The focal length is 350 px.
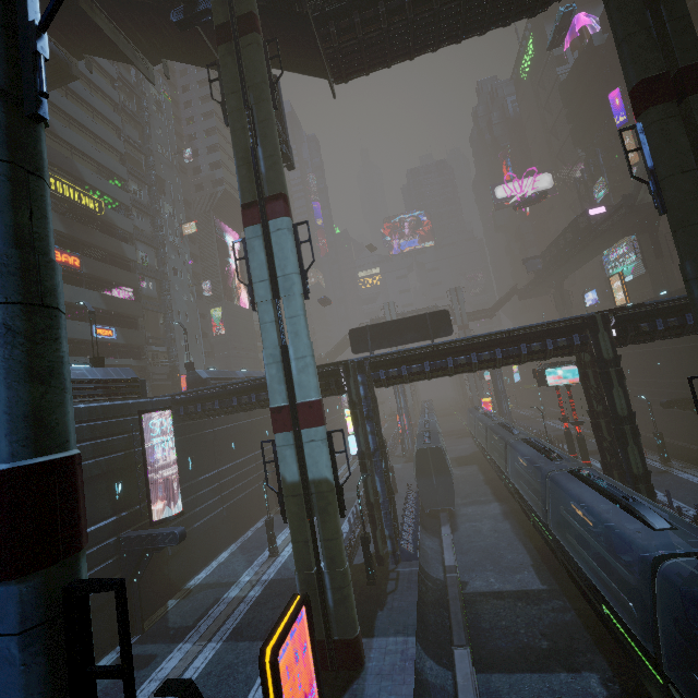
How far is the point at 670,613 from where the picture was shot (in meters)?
9.12

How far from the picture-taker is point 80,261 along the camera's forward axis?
29.9 metres

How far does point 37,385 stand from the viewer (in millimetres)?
3932

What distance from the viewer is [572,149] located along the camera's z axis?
72.2m

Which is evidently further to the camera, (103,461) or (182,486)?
(182,486)

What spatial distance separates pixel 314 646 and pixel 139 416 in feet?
53.1

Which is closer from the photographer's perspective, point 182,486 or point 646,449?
point 182,486

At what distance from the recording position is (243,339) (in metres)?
58.5

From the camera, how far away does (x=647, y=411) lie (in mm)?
37531

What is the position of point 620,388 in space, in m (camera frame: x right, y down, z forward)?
(14.18, 2.08, 18.27)

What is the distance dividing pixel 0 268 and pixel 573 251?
57.9 m

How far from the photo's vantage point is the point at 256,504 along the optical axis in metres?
32.2

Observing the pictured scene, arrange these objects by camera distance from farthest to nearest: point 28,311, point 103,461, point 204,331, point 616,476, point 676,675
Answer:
point 204,331 → point 616,476 → point 103,461 → point 676,675 → point 28,311

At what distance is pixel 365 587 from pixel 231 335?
43901 mm

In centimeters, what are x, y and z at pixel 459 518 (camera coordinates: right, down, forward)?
(871, 1335, 2747)

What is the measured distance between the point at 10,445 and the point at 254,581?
71.3 feet

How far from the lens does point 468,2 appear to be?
56.4ft

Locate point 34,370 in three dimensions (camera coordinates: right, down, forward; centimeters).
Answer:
(-354, 24, 393)

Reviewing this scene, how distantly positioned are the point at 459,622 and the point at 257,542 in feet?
55.5

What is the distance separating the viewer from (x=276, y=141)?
51.1 feet

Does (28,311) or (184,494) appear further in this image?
(184,494)

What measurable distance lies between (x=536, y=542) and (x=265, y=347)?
68.5 ft

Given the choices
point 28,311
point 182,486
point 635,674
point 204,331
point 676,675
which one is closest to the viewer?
point 28,311
